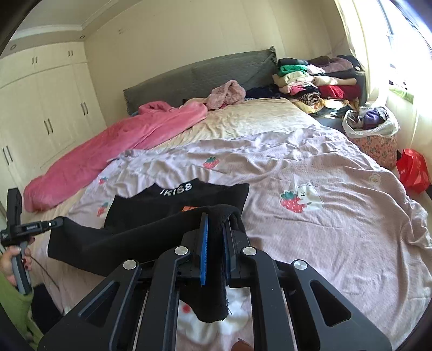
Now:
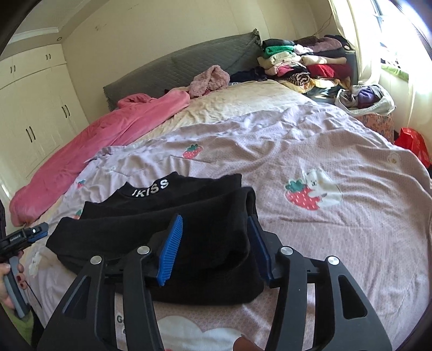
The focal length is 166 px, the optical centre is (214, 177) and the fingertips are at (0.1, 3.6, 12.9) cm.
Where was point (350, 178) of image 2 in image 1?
[332, 192]
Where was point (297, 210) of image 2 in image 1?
[287, 212]
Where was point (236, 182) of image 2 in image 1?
[245, 189]
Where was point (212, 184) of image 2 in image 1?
[227, 189]
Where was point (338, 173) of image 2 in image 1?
[323, 188]
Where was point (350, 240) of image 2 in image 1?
[323, 234]
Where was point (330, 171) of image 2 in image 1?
[317, 186]
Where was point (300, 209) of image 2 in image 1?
[289, 211]
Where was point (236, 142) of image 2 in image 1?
[247, 159]
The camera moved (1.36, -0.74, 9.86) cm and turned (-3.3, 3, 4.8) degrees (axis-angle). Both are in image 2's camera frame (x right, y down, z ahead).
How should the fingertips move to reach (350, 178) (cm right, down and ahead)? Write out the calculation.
In image 1: (332, 192)
Lens distortion: too large to triangulate
Estimated depth ~ 20.8 cm
Right of the camera ~ 22.6 cm
Down from the camera ~ 0.2 cm
From the fingertips = (right, down, depth) - fingertips = (22.6, 0.2, 20.8) - (0.1, 3.6, 12.9) = (22.5, -3.4, 7.9) cm
Is that point where the fingertips would close? no
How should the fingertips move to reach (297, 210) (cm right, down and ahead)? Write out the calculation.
In image 1: (287, 212)
Lens distortion: large, but it mostly cancels out here
Without the rotation = (287, 212) rotated by (3.3, -3, -4.8) degrees = (278, 196)
Shift in x = 278 - 297 = -19 px
Pixels from centre = 278 - 214 = 64 px
Depth = (focal length * move right - pixels from centre * move ahead) / shift = (166 * 1.36 - 64 * 9.86) / (-19) = (225.76 - 631.04) / (-19) = -405.28 / (-19) = 21.3 cm
Right of the camera ~ 11.9 cm
Down from the camera ~ 4.8 cm
From the fingertips = (right, down, depth) - fingertips = (11.9, 4.8, 21.3) - (0.1, 3.6, 12.9) = (11.8, 1.2, 8.4) cm
Is that point where the fingertips would close? no
